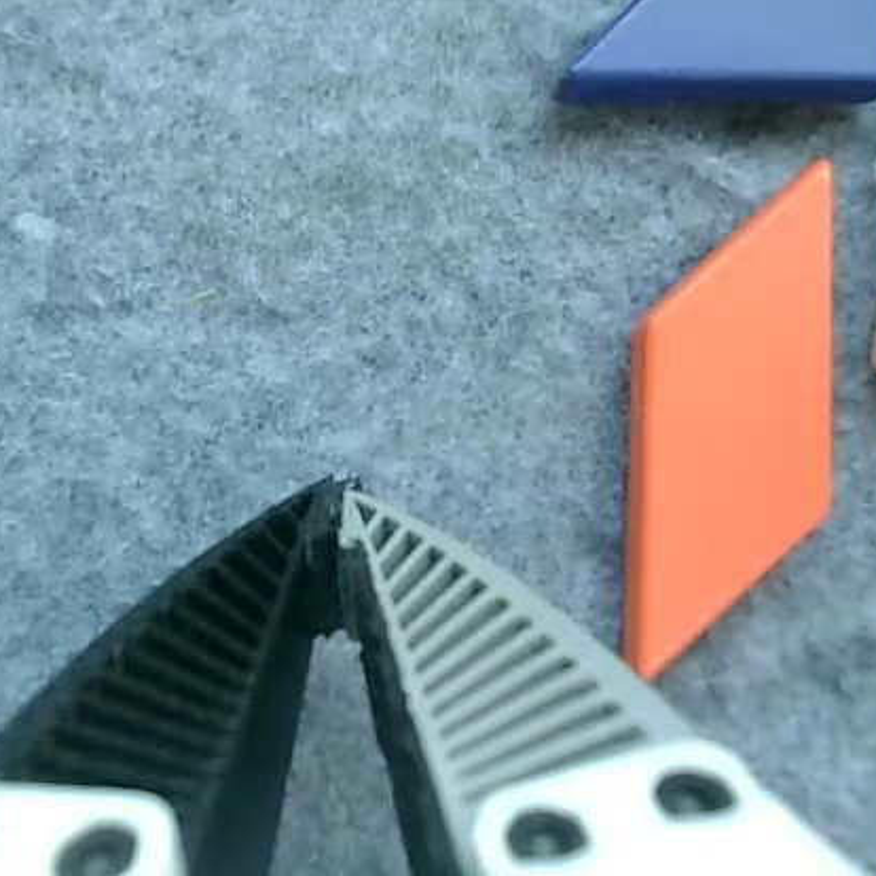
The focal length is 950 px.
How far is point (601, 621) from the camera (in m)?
0.133
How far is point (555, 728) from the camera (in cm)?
8.5
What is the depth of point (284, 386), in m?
0.136
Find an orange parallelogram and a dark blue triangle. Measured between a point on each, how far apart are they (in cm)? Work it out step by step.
Orange parallelogram: pixel (728, 447), depth: about 12.7 cm
Dark blue triangle: pixel (771, 13), depth: about 13.1 cm
Offset across the image: about 5.9 cm
Depth offset = 13.1 - 12.7 = 0.4 cm
Total distance = sqrt(offset across the image^2 + depth offset^2) = sqrt(5.9^2 + 0.4^2) = 5.9 cm
